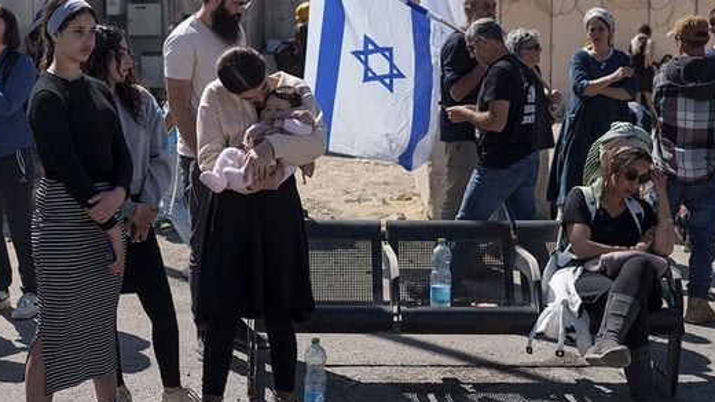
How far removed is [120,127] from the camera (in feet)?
14.8

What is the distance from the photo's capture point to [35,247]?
441 centimetres

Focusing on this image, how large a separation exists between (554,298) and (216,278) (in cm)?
175

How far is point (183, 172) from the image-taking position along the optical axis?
19.3ft

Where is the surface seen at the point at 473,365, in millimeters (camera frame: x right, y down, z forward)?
(627, 891, 6095)

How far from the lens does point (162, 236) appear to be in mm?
9327

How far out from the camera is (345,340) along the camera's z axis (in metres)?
6.53

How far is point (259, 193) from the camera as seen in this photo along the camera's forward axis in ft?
15.2

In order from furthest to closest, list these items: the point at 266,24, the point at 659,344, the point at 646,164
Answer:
the point at 266,24 > the point at 659,344 > the point at 646,164

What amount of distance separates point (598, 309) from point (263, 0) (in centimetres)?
1574

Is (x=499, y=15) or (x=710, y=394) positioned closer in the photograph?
(x=710, y=394)

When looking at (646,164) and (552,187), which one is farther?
(552,187)

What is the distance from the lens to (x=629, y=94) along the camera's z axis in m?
7.36

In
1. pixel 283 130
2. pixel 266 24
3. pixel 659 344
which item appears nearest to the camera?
pixel 283 130

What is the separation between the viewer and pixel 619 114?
7378 millimetres

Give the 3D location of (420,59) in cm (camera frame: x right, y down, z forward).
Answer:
(39, -87, 696)

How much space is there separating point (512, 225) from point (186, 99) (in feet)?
6.15

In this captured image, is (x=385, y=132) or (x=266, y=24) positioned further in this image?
(x=266, y=24)

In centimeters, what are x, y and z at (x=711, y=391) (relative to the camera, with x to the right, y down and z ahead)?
(178, 96, 575)

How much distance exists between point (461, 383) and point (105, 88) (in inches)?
95.9

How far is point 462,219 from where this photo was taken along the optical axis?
6.60m

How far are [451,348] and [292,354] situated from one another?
1.82 m

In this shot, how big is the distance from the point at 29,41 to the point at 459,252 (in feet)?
13.9
